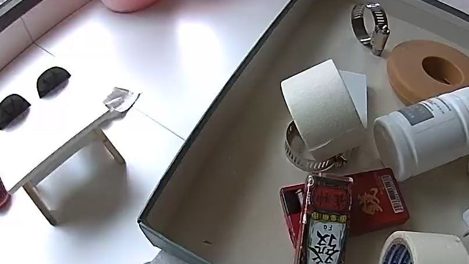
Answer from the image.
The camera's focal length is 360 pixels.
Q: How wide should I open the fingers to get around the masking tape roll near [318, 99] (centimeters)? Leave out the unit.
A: 3.0
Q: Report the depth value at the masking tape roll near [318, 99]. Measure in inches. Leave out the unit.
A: 6.5
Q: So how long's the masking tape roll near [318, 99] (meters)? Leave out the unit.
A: 0.046
